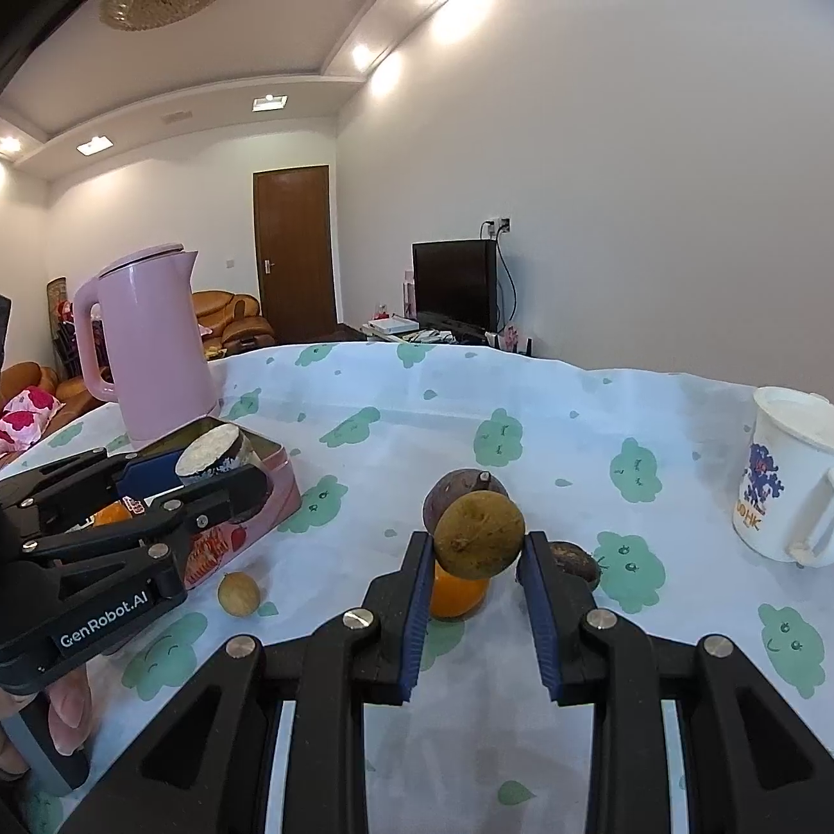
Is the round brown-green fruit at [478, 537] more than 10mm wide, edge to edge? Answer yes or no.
yes
